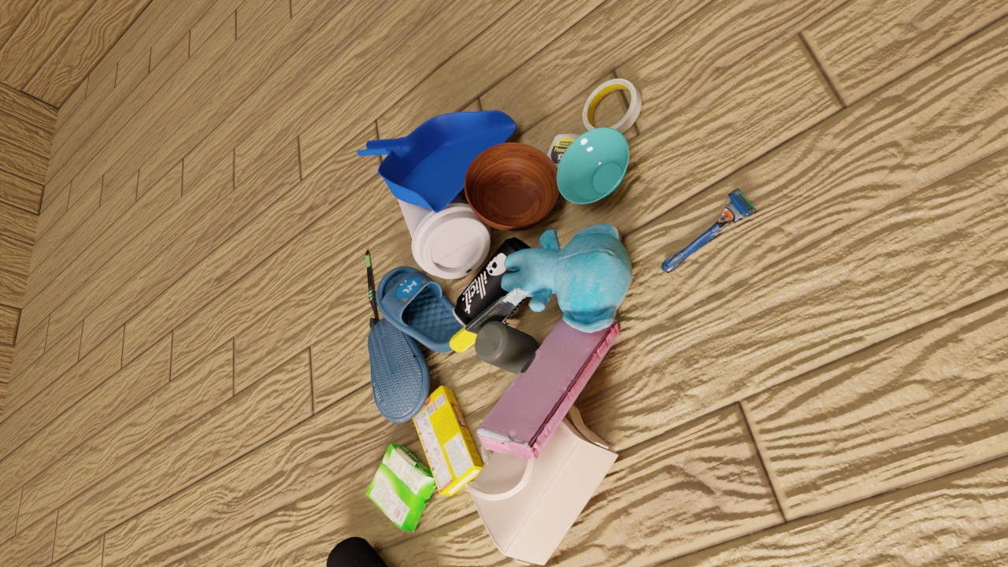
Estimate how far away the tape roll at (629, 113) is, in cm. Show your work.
Endpoints: (583, 106), (641, 106)
Physical span ≈ 8.9 cm
Span in pixels = 641 − 583 = 58 px
Focal length ≈ 720 px
Depth = focal length × physical span / span in pixels = 720 × 8.9 / 58 = 110.5 cm
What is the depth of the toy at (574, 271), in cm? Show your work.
Endpoints: (501, 278), (632, 277)
Physical span ≈ 18.2 cm
Span in pixels = √((632 − 501)² + (278 − 277)²) = 131 px
Depth = focal length × physical span / span in pixels = 720 × 18.2 / 131 = 100.0 cm
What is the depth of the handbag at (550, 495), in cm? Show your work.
Endpoints: (579, 412), (492, 541)
Physical span ≈ 20.7 cm
Span in pixels = √((579 − 492)² + (541 − 412)²) = 156 px
Depth = focal length × physical span / span in pixels = 720 × 20.7 / 156 = 95.5 cm
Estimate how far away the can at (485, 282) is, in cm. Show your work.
Endpoints: (524, 241), (460, 323)
Physical span ≈ 15.5 cm
Span in pixels = √((524 − 460)² + (323 − 241)²) = 104 px
Depth = focal length × physical span / span in pixels = 720 × 15.5 / 104 = 107.3 cm
